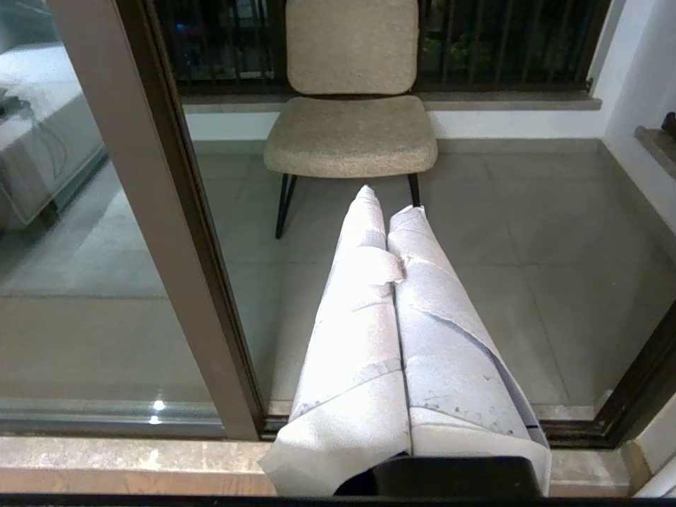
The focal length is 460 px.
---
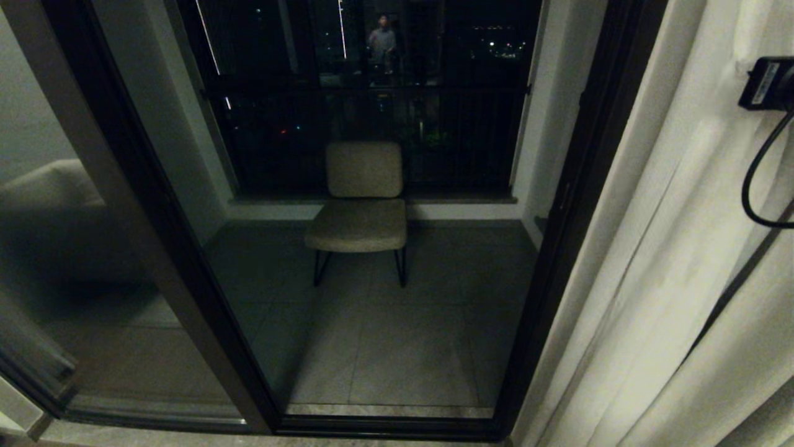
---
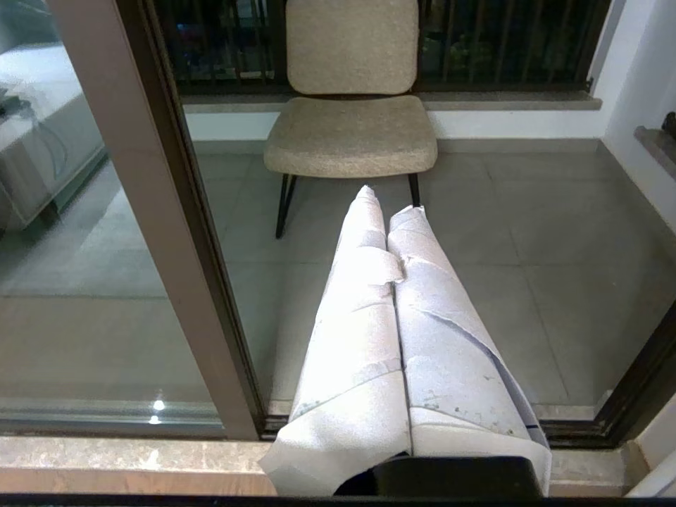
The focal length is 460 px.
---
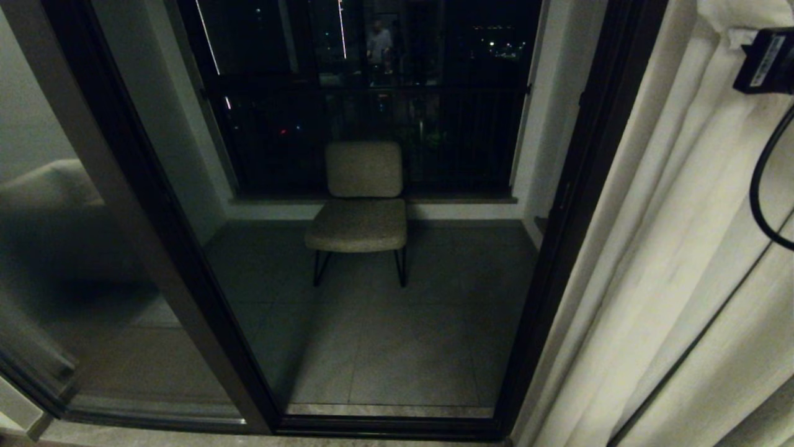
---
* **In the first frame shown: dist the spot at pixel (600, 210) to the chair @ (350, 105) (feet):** 3.8
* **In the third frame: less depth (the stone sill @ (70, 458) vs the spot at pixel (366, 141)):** stone sill @ (70, 458)
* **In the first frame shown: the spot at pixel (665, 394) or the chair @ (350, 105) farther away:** chair @ (350, 105)
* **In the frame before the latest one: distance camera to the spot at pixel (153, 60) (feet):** 1.9
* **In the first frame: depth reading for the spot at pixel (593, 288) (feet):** 5.2
